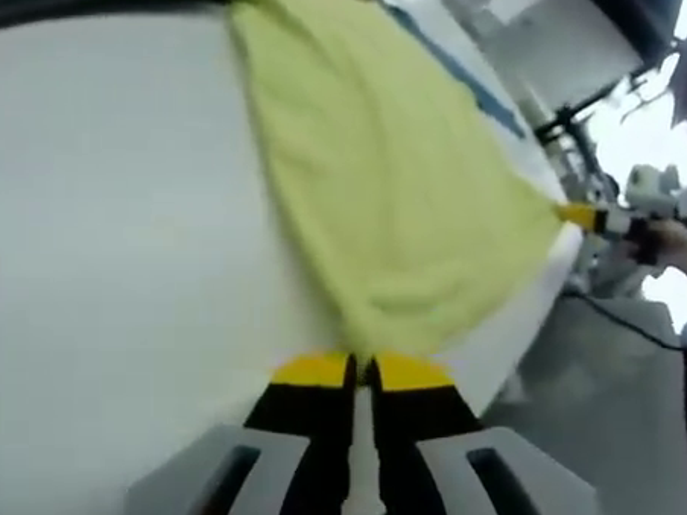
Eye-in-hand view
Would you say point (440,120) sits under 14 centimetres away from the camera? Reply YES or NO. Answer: NO
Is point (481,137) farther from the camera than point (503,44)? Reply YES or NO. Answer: NO
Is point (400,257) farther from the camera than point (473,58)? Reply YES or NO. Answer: NO
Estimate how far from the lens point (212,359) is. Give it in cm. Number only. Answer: 9.9
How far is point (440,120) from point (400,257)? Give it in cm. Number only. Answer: 17.7
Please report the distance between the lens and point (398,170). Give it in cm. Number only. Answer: 19.3
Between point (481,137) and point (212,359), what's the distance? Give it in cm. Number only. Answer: 36.2
